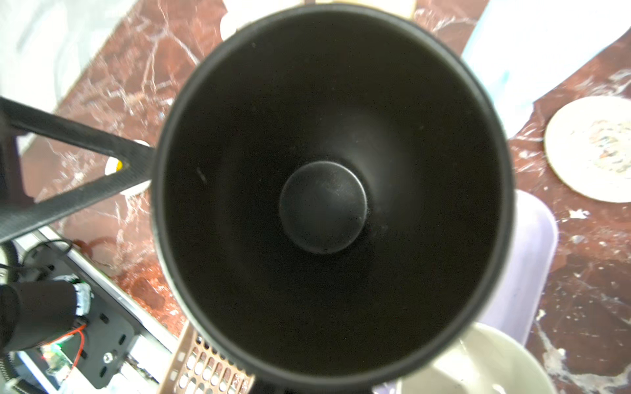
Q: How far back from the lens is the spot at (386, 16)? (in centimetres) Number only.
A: 5.6
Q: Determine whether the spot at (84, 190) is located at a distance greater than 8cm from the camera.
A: Yep
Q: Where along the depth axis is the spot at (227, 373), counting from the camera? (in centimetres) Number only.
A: 23.2
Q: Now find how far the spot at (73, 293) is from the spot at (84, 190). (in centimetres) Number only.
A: 23.9
